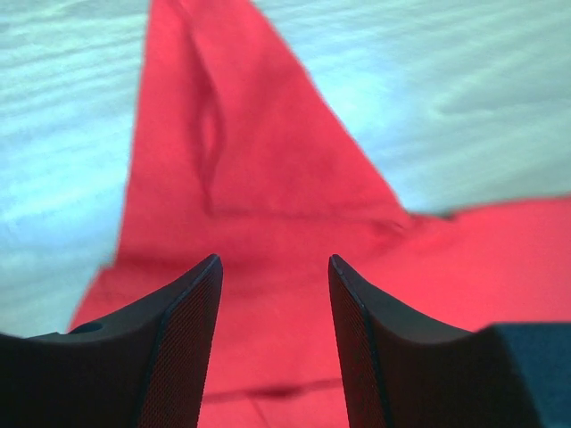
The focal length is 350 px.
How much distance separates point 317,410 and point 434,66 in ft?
0.775

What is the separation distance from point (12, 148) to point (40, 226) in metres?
0.040

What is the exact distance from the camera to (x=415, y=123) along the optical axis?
0.218 metres

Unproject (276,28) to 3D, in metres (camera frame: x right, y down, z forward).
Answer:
(-0.006, -0.102, 0.186)

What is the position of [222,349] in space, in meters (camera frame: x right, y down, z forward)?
(-0.040, 0.080, 0.213)

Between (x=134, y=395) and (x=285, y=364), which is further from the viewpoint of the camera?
(x=285, y=364)

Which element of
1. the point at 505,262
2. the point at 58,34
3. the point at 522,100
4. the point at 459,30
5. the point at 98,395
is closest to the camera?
the point at 98,395

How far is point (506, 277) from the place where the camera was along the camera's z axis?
0.857 feet

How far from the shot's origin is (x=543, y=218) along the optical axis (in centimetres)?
25.9

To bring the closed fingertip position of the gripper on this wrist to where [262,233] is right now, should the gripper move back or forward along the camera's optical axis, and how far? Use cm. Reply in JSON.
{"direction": "forward", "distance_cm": 5.7}

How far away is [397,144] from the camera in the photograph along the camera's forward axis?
217 millimetres

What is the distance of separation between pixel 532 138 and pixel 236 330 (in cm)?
24.0

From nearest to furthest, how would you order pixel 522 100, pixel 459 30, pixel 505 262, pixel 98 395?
pixel 98 395 → pixel 459 30 → pixel 522 100 → pixel 505 262

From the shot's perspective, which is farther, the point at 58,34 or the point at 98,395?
the point at 58,34

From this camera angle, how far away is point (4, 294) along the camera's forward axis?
179 millimetres

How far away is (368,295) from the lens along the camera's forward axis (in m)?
0.096

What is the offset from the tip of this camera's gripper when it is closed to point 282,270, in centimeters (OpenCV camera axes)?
(0.3, 1.3, 6.5)

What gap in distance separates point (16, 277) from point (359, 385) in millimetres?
185

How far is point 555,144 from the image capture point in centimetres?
24.9

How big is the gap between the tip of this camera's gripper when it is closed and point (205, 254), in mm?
65

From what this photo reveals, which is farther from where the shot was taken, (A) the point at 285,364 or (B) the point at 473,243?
(B) the point at 473,243

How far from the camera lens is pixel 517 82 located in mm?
231

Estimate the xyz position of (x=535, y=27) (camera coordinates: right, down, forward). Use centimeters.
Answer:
(16.2, -12.5, 22.6)

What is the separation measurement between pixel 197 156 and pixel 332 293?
107mm

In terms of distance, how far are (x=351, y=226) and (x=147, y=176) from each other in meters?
0.122

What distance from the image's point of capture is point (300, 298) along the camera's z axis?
0.220 metres

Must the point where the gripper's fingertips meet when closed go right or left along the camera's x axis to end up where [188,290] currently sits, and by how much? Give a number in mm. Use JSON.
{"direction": "left", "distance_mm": 22}
